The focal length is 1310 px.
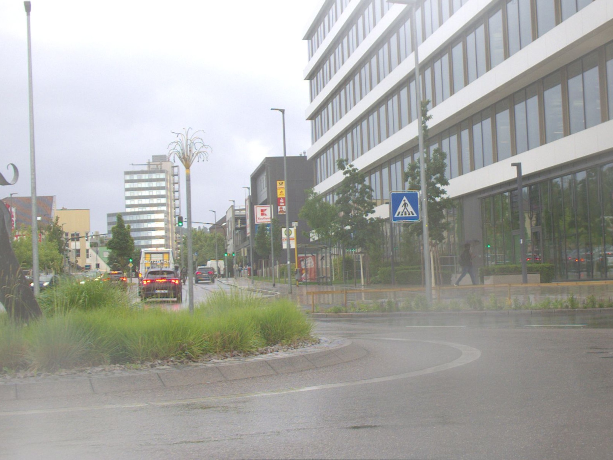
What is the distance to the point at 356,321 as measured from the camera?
3445 cm

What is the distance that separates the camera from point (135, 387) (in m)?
13.8

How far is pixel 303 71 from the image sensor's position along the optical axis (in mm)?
34089

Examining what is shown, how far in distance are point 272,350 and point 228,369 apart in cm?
184

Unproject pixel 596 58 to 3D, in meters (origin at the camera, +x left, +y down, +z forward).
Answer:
(-12.20, -7.17, 55.08)

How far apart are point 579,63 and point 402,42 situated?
2418cm

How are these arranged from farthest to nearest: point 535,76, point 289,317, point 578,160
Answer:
1. point 535,76
2. point 578,160
3. point 289,317

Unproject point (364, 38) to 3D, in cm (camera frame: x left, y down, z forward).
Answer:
(-151, -490, 3391)

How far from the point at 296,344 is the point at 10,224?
444cm

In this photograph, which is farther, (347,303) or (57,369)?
(347,303)

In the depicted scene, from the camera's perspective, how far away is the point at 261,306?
63.3 ft

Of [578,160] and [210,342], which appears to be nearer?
[210,342]

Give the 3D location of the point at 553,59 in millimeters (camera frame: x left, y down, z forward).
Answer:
(-10492, -7207, 55643)

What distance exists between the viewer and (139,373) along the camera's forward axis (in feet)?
47.4

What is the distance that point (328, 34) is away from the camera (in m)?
34.4

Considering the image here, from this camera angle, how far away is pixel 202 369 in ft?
48.8

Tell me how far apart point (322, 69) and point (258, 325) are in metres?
19.2

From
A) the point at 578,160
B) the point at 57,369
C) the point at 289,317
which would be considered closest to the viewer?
the point at 57,369

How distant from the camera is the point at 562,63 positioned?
56053 mm

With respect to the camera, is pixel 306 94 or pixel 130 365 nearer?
pixel 130 365

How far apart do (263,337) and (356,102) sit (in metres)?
18.8

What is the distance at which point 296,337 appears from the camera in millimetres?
17425

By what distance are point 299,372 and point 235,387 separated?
1254 mm
